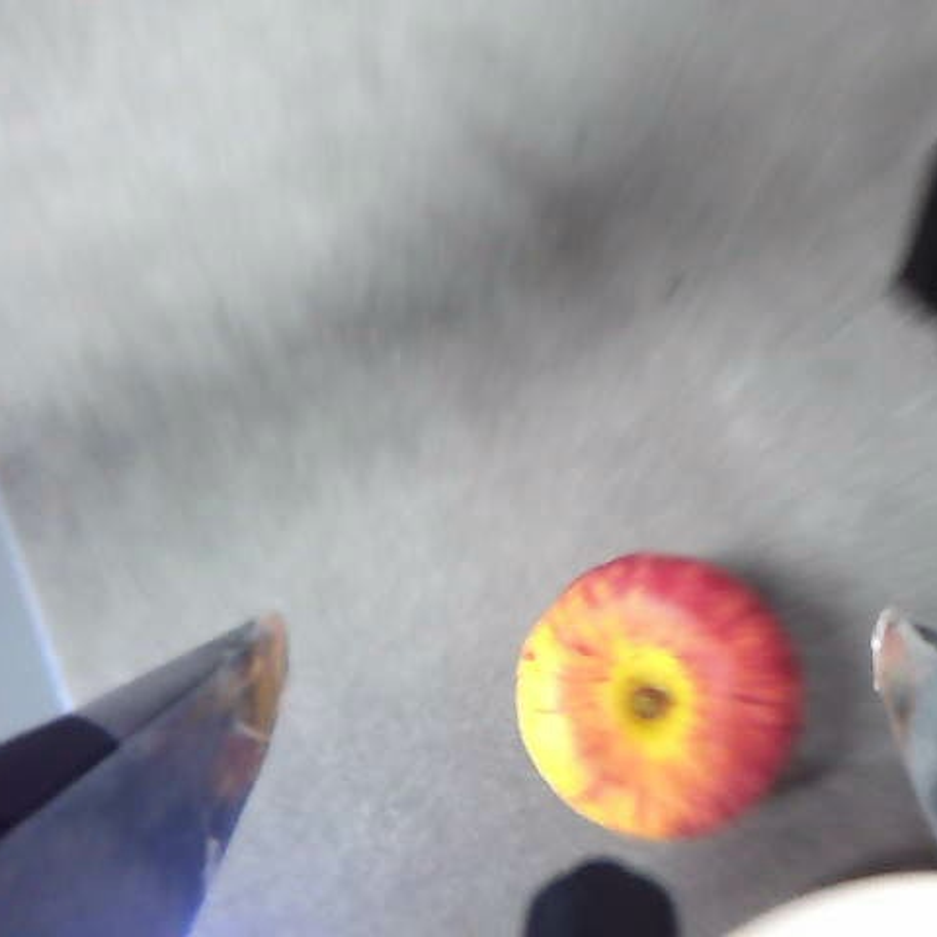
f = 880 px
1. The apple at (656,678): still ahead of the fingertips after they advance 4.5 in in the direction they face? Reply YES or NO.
NO
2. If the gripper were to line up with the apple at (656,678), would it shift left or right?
right
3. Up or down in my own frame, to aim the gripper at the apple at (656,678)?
down
